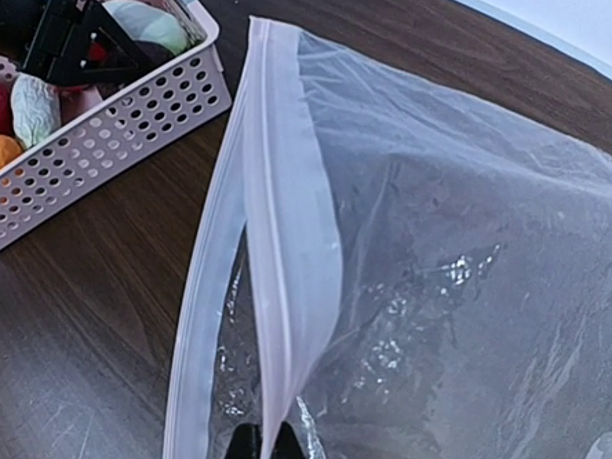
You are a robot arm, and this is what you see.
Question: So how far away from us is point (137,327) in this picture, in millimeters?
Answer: Depth: 319 mm.

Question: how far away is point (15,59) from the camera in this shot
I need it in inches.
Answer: 11.0 in.

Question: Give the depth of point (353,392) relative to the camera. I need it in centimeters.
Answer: It's roughly 28.3 cm from the lens.

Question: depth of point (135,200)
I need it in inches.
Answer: 14.5 in.

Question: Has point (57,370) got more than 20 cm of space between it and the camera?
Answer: Yes

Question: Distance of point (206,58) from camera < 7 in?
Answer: No

